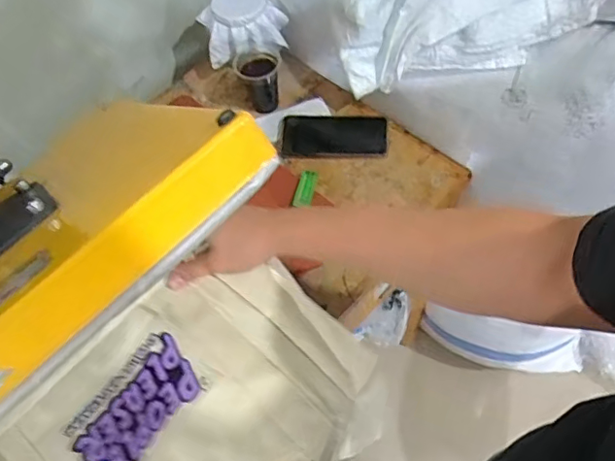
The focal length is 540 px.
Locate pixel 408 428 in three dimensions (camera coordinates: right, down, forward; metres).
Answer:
(0.262, 0.514, 1.389)

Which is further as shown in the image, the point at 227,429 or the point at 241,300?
the point at 241,300

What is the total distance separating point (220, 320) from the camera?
20.03 inches

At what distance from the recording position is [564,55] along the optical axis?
2.455ft

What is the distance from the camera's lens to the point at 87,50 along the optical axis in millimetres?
862

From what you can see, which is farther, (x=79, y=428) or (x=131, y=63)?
(x=131, y=63)

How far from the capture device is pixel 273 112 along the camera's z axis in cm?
88.3

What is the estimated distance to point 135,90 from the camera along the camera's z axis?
95.7 cm

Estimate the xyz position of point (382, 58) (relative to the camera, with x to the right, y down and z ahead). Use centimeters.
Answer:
(10.7, -24.7, 78.1)

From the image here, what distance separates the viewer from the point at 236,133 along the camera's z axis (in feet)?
1.084

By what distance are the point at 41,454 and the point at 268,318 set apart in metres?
0.233

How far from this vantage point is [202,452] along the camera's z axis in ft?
1.480

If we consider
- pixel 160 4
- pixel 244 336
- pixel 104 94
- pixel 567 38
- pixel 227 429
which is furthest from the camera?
pixel 160 4

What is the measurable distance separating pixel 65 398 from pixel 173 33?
75.5cm

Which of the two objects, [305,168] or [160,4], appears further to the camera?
[160,4]

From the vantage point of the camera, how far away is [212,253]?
1.683 feet

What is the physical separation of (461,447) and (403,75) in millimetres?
1014

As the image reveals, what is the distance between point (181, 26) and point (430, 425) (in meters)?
1.119

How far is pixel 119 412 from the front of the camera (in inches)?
19.23

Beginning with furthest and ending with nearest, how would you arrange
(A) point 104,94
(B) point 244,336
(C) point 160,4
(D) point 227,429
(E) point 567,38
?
(C) point 160,4 → (A) point 104,94 → (E) point 567,38 → (B) point 244,336 → (D) point 227,429

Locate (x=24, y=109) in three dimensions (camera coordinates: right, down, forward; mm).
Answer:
(-430, -185, 832)

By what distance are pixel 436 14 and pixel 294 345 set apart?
0.499 metres

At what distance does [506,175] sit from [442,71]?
0.173m
